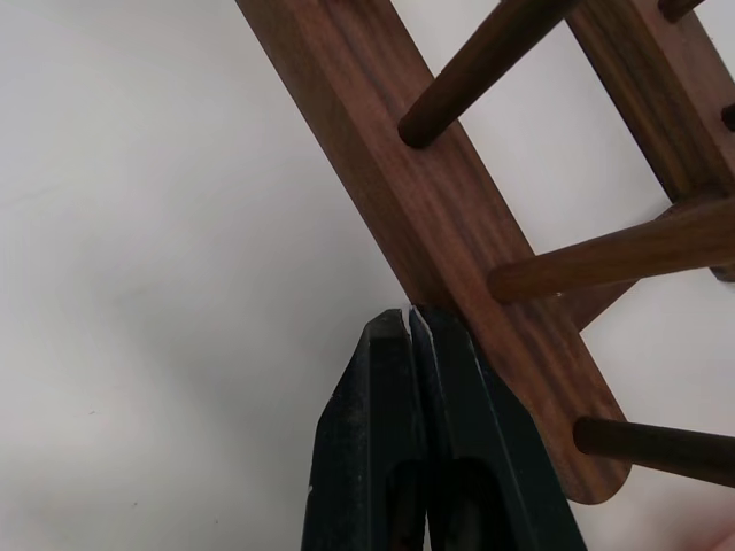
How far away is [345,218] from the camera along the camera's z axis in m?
0.106

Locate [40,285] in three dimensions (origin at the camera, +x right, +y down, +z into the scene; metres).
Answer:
(-0.061, 0.001, 0.085)

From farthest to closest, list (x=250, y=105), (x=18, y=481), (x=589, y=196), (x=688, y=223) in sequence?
(x=589, y=196)
(x=250, y=105)
(x=18, y=481)
(x=688, y=223)

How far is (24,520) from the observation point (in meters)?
0.080

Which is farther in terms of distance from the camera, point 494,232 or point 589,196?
point 589,196

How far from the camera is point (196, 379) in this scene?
91 mm

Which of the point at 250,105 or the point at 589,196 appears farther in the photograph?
the point at 589,196

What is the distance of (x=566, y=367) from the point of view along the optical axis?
0.099 metres

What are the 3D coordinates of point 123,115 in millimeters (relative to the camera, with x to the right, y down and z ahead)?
(-50, -34, 94)

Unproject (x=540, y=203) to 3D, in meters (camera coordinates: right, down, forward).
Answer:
(0.050, -0.020, 0.126)

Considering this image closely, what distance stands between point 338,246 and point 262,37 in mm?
51

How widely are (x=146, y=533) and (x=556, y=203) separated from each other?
12.5 cm

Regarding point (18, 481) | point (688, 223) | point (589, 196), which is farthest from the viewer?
point (589, 196)

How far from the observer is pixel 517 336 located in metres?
0.096

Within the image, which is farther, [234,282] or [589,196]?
[589,196]

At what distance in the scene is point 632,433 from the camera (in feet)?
0.284

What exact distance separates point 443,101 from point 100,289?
74mm

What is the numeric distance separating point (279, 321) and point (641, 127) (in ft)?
0.428

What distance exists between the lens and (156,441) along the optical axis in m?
0.088

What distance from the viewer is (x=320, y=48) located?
93 mm

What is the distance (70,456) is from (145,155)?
6.0 centimetres

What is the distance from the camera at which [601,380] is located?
102 mm
